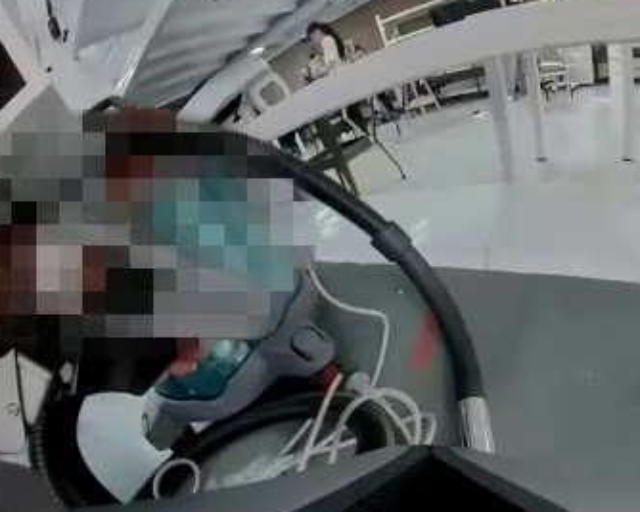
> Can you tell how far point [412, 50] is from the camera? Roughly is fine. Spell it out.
Thirty-four centimetres
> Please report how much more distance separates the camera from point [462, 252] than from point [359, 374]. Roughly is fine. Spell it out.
Thirty-one centimetres
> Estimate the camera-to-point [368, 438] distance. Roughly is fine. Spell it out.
Twenty-one centimetres
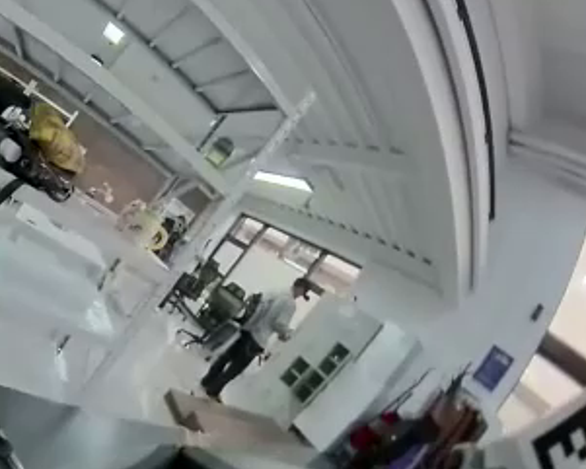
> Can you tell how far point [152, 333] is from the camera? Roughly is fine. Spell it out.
Three hundred eighteen centimetres
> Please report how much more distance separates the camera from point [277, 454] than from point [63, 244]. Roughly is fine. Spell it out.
Seventy-five centimetres
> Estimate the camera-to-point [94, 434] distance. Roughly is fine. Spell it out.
Seventy-nine centimetres
